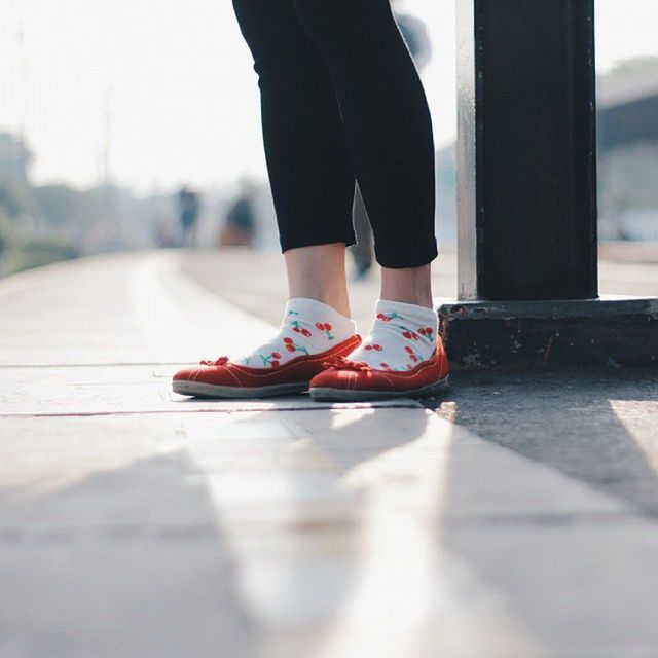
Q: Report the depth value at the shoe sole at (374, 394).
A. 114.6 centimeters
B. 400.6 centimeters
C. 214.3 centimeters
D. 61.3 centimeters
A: C
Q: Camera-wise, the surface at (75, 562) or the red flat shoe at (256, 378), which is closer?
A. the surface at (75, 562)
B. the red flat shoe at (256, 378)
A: A
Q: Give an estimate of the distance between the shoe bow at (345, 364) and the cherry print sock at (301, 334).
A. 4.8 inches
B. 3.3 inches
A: A
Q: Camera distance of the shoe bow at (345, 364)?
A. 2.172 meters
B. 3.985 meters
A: A
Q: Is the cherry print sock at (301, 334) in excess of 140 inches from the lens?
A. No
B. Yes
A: A
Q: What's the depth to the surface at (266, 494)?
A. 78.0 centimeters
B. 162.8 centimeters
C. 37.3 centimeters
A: B
